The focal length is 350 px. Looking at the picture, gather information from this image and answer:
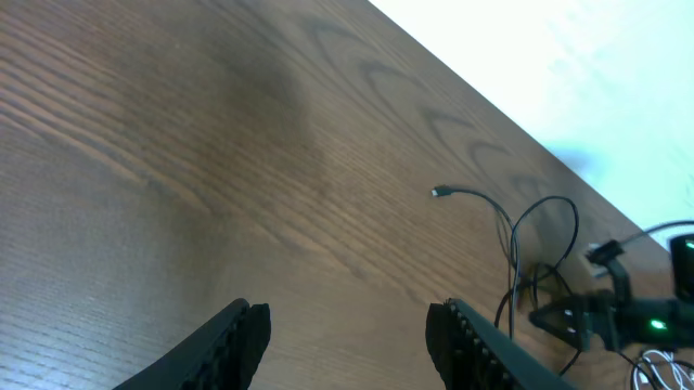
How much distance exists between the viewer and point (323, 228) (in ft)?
1.25

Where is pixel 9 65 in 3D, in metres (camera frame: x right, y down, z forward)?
(-0.262, -0.100, 0.269)

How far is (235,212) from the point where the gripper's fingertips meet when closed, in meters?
0.27

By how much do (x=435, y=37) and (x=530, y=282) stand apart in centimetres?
39.7

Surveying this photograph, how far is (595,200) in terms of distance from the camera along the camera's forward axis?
69.6 cm

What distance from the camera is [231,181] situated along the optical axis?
1.113 ft

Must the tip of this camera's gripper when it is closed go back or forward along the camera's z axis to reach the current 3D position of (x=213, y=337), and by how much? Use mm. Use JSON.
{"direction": "back", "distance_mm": 25}

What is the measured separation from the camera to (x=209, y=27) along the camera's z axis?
35.5cm

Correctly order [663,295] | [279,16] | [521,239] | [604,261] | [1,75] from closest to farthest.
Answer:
[1,75]
[279,16]
[604,261]
[521,239]
[663,295]

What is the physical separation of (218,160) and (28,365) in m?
0.20

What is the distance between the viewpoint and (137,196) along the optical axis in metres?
0.30

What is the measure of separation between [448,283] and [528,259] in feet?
0.60

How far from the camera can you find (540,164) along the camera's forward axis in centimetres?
61.6

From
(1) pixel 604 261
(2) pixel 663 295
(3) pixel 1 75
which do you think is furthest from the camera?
(2) pixel 663 295

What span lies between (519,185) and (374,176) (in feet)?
0.95

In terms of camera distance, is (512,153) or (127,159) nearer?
(127,159)

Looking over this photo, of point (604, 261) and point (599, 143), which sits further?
point (599, 143)

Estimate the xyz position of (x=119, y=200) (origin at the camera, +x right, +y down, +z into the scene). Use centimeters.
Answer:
(-19.1, 0.4, 29.0)

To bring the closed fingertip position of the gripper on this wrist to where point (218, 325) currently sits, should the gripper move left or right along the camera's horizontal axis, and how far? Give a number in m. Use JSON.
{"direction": "left", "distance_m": 0.027}

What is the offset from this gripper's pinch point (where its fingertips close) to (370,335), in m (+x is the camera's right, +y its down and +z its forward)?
(0.024, 0.120, 0.293)

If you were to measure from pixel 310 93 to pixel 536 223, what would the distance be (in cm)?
42.9

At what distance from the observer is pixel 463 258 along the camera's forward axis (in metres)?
0.48

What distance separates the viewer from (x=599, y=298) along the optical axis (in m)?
0.43

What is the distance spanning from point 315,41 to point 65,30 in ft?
0.78

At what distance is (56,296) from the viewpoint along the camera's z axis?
0.852 ft

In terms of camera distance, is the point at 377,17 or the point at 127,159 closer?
the point at 127,159

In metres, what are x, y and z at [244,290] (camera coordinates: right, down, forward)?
(-0.098, 0.089, 0.329)
